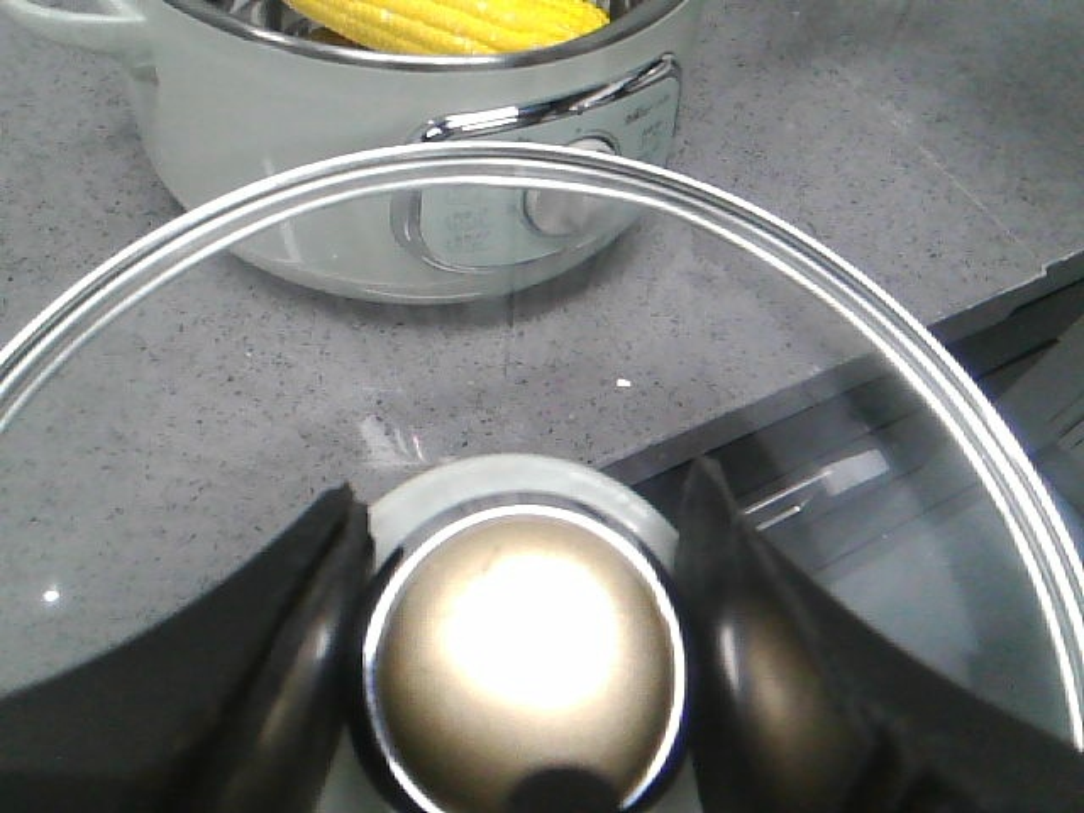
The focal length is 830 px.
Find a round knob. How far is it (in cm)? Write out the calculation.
Pixel: (525, 656)
Endpoints: (365, 667), (681, 649)
Apparent size = √((681 - 365)² + (667 - 649)²) = 317 px
Real size ≈ 3.8 cm
Depth = focal length × real size / apparent size = 830 × 3.8 / 317 = 9.9 cm
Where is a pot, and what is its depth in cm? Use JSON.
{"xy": [239, 100], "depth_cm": 28.0}
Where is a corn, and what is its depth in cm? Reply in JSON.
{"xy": [471, 33], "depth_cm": 35.9}
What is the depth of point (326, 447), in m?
0.330
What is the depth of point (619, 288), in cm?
39.7
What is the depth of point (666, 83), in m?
0.308
